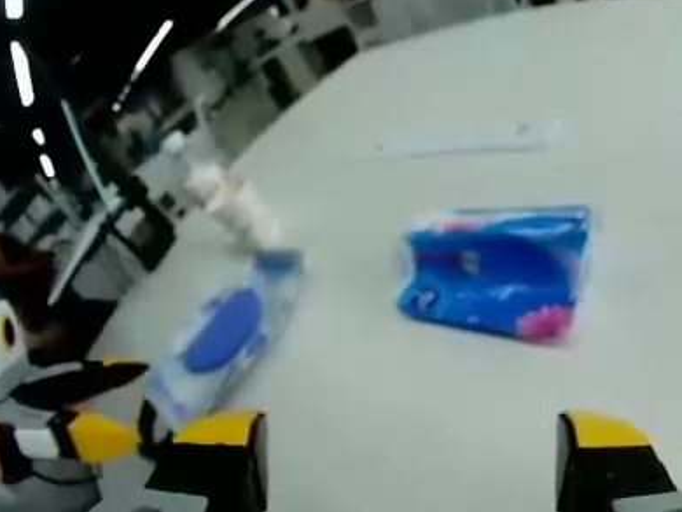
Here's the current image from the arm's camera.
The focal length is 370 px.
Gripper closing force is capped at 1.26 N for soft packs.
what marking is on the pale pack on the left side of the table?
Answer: It has a big blue oval on it.
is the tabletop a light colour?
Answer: Yes, the tabletop is white or off-white.
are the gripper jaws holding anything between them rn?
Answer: No, the space between the two front jaws is empty.
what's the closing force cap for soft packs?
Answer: 1.26 N
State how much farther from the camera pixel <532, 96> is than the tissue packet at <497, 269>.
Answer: 14.3 cm
